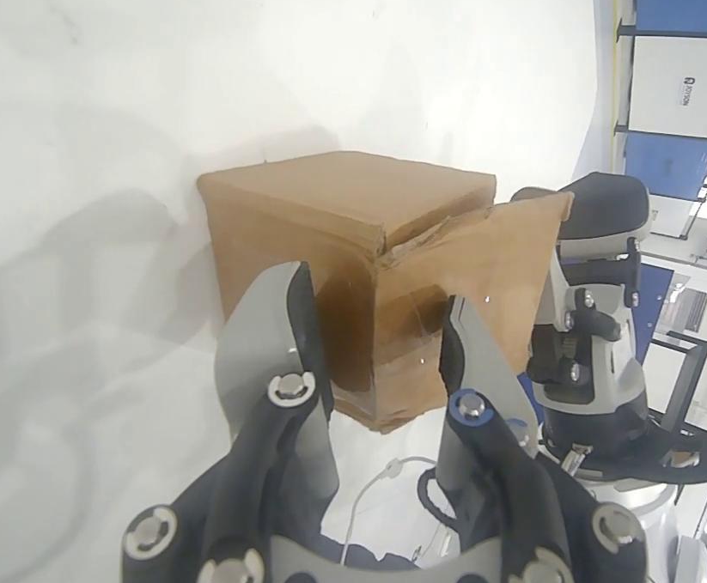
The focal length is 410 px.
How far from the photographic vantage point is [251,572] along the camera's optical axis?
0.06 m

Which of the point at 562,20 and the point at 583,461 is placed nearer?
the point at 583,461

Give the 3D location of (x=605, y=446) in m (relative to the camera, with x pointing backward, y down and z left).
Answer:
(-0.202, 0.082, -0.134)

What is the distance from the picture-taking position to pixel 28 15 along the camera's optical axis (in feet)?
0.34

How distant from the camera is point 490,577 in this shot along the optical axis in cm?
5.8

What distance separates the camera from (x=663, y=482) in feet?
0.61

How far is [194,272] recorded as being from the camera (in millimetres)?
162

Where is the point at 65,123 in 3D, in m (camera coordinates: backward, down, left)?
(-0.117, -0.046, 0.079)

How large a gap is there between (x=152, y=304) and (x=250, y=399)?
0.07m

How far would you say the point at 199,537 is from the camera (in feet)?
0.24

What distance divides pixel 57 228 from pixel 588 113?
0.71 metres

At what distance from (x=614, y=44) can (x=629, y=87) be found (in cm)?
50.2

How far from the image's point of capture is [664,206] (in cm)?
479.8

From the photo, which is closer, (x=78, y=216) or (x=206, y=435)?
(x=78, y=216)

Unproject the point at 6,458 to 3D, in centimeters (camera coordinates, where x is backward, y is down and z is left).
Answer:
(-12.7, 5.1, 10.6)

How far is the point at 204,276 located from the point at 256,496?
0.11 meters

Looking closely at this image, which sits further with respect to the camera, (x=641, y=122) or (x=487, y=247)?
(x=641, y=122)

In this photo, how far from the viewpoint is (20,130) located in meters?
0.11

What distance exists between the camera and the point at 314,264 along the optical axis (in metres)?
0.13

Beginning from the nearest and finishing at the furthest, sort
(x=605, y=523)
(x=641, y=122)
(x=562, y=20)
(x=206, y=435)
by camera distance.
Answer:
1. (x=605, y=523)
2. (x=206, y=435)
3. (x=562, y=20)
4. (x=641, y=122)

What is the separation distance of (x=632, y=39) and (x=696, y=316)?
13.321ft

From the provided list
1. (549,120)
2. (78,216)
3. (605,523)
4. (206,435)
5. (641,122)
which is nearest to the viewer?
(605,523)

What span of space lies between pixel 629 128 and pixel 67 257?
205.23 inches
